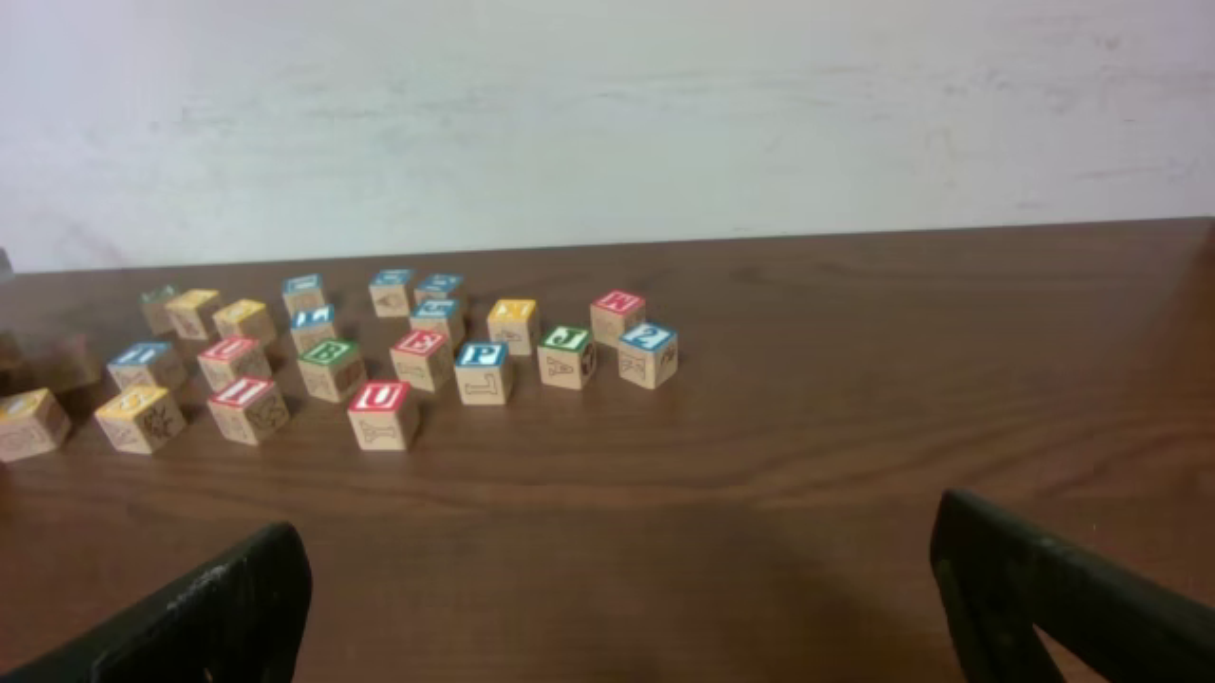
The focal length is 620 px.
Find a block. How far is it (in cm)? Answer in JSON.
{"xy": [141, 420], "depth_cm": 37.5}
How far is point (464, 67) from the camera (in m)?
0.541
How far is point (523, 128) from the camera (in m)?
0.567
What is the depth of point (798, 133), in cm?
56.3
